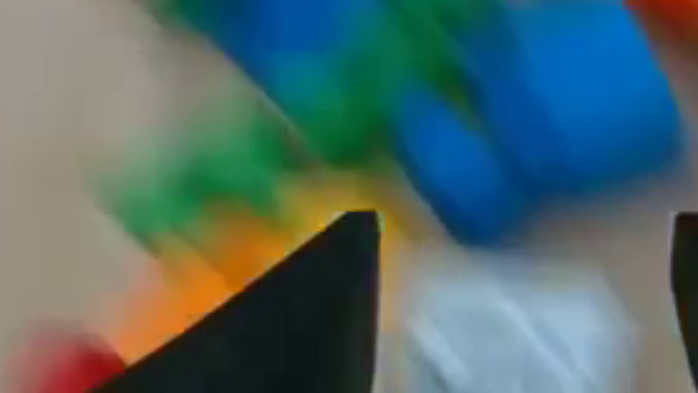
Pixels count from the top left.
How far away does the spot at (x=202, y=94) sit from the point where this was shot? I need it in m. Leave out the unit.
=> 0.387
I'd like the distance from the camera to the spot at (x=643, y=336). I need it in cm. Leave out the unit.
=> 23.9
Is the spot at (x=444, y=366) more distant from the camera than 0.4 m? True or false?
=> False.
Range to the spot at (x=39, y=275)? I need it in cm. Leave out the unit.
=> 36.1
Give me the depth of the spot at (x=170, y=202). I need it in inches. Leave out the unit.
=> 12.3
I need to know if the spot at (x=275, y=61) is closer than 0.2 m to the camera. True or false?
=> False.
